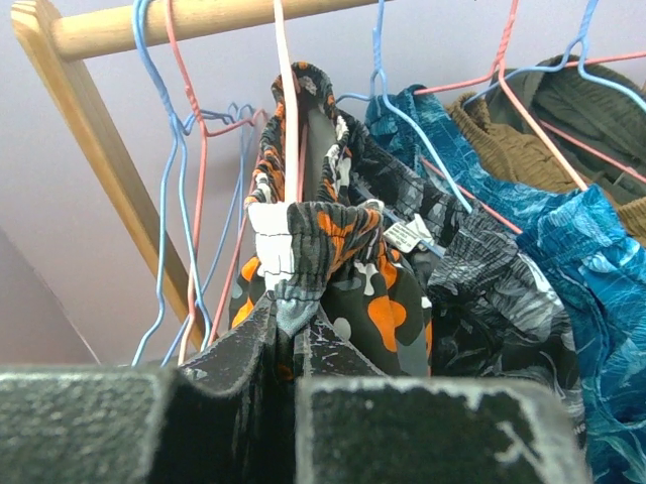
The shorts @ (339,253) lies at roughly 134 millimeters from the camera.
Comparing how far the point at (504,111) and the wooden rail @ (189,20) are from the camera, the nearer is the wooden rail @ (189,20).
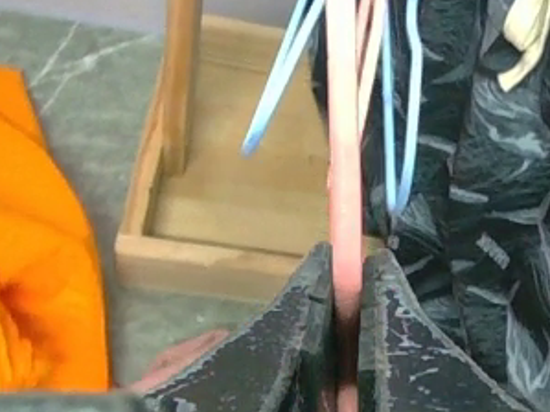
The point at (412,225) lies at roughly 556 millimeters from the camera.
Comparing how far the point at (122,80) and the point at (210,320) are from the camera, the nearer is the point at (210,320).
